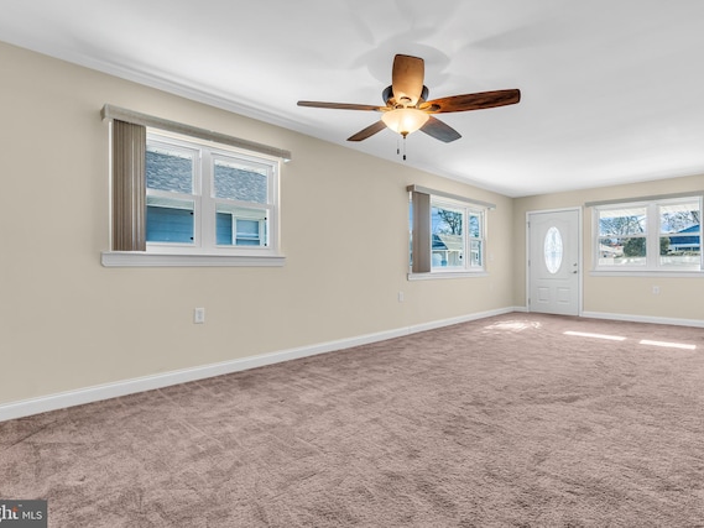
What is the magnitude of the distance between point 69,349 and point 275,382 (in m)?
1.49

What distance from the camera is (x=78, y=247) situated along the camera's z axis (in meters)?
2.76

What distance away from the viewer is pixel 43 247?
2.62 m

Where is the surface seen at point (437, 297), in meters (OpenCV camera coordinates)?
(1.34, 0.52, 5.94)

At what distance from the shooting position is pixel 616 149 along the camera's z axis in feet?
15.3

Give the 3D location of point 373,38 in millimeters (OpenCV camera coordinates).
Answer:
(136, -1451, 2450)

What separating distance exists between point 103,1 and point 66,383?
245 centimetres

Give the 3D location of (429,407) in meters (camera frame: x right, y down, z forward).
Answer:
(0.54, 1.00, 2.64)

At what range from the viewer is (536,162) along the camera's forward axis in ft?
17.4

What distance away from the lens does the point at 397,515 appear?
1503 millimetres

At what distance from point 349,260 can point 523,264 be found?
4711 mm

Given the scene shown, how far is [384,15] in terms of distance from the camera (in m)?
2.22

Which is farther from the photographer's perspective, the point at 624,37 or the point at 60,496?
the point at 624,37

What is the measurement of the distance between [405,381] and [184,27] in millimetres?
3017

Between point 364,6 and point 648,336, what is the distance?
17.9ft

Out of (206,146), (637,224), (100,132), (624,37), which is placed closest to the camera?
(624,37)

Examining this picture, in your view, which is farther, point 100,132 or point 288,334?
point 288,334

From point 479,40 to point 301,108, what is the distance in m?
1.71

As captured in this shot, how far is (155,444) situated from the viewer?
2.12 metres

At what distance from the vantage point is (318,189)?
4.28 meters

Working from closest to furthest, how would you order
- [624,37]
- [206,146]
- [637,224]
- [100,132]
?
[624,37] → [100,132] → [206,146] → [637,224]

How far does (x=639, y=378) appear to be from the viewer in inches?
127

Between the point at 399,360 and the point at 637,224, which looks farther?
the point at 637,224
